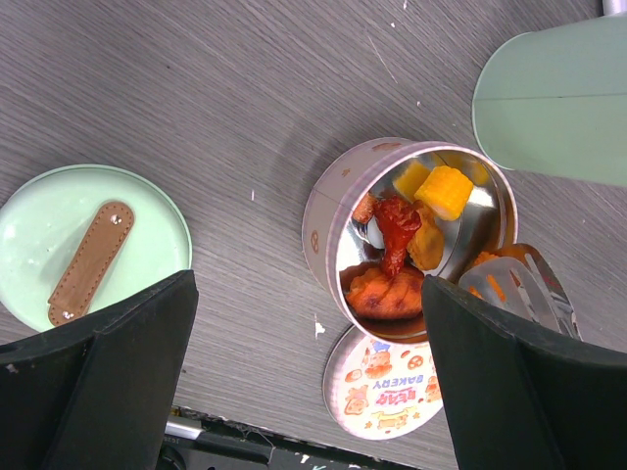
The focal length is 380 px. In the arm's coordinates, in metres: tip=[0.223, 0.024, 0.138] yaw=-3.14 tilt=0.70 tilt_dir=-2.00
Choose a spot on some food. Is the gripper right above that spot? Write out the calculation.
Food: at (377, 298)
Going straight down, the gripper lands at: (249, 217)
Gap right in the image ≈ 0.085 m
Gap up in the image ≈ -0.058 m
Image right, in the arm's axes = (cos(yaw), sin(yaw)) = (cos(-3.14), sin(-3.14)) = (-1.000, -0.002)
Image up, in the arm's axes = (-sin(yaw), cos(yaw)) = (0.002, -1.000)
Move = gap right * image right + gap up * image up = 0.085 * (-1.000, -0.002) + (-0.058) * (0.002, -1.000) = (-0.085, 0.058) m
New position = tip + move = (0.223, 0.024) + (-0.085, 0.058) = (0.138, 0.082) m
Distance to move = sqrt((-0.085)^2 + 0.058^2) = 0.103 m
Lined up (within 0.02 m)? 0.103 >= 0.02, so no
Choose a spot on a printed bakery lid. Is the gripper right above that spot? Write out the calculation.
Printed bakery lid: at (379, 386)
Going straight down, the gripper lands at: (249, 217)
Gap right in the image ≈ 0.105 m
Gap up in the image ≈ -0.152 m
Image right, in the arm's axes = (cos(yaw), sin(yaw)) = (cos(-3.14), sin(-3.14)) = (-1.000, -0.002)
Image up, in the arm's axes = (-sin(yaw), cos(yaw)) = (0.002, -1.000)
Move = gap right * image right + gap up * image up = 0.105 * (-1.000, -0.002) + (-0.152) * (0.002, -1.000) = (-0.105, 0.152) m
New position = tip + move = (0.223, 0.024) + (-0.105, 0.152) = (0.118, 0.176) m
Distance to move = sqrt((-0.105)^2 + 0.152^2) = 0.185 m
Lined up (within 0.02 m)? 0.185 >= 0.02, so no
